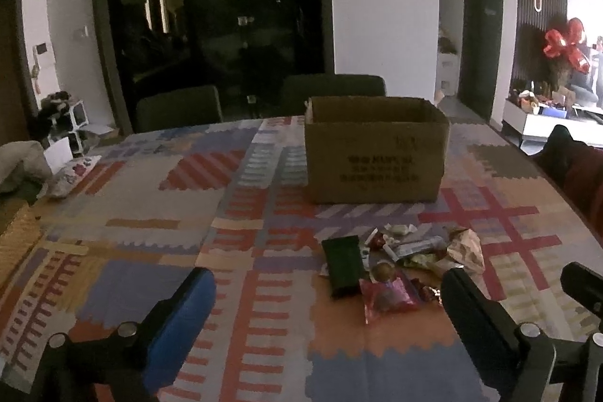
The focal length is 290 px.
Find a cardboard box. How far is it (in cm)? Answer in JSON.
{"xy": [368, 149], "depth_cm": 44.4}
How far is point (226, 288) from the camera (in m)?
0.363
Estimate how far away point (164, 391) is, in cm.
22.9
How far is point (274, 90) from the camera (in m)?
1.684
